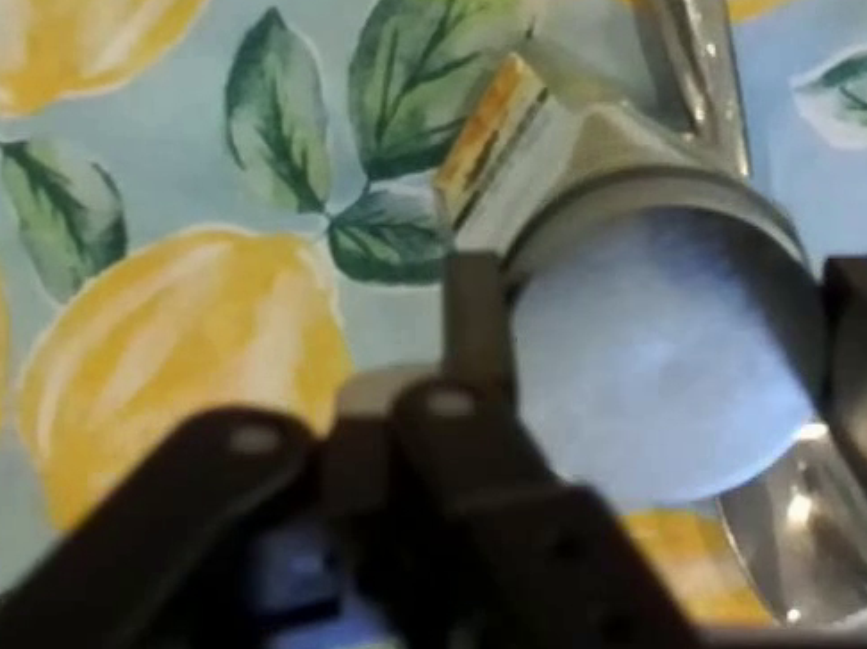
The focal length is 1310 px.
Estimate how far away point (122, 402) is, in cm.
28.6
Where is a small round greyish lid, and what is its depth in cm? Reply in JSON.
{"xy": [664, 323], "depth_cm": 16.9}
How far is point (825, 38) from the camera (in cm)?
27.8
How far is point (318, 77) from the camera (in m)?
0.27
